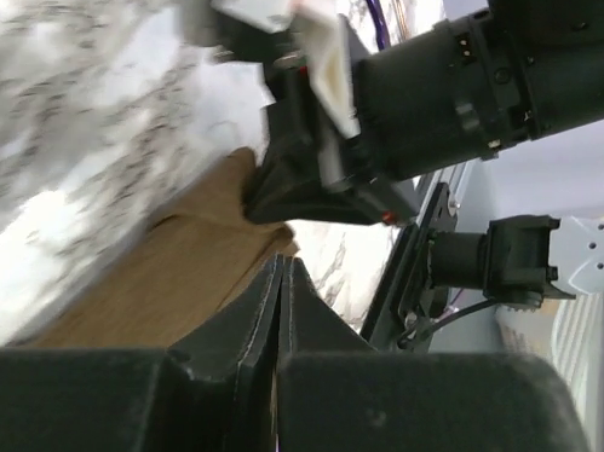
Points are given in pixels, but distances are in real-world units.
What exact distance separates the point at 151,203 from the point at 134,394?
8.42 inches

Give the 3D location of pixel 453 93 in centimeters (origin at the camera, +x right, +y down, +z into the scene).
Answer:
(5.6, -4.9, 17.2)

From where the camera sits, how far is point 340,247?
0.392 metres

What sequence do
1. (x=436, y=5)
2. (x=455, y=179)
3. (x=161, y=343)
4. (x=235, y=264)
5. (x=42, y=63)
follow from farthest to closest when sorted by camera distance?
(x=455, y=179) → (x=436, y=5) → (x=235, y=264) → (x=161, y=343) → (x=42, y=63)

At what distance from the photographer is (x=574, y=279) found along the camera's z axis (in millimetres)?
409

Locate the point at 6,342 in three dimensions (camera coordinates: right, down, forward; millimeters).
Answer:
(-114, 45, 183)

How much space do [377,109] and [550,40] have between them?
2.47 inches

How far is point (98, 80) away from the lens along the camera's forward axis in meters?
0.210

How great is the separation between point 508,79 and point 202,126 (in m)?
0.162

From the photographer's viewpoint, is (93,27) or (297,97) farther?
(93,27)

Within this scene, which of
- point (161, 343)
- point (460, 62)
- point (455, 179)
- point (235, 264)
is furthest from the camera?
point (455, 179)

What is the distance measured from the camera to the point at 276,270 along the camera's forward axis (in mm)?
131

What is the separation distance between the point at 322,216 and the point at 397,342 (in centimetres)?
26.5

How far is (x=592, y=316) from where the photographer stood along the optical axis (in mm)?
1024

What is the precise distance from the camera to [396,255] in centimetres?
48.6

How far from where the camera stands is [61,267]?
0.657 ft

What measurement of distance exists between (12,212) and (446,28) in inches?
7.16

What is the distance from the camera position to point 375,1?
425 millimetres

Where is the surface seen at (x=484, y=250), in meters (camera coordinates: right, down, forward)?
(0.186, 0.025, 0.483)

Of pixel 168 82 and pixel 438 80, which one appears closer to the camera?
pixel 438 80

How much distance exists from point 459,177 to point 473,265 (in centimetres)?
19.3

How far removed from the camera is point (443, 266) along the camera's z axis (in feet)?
1.664
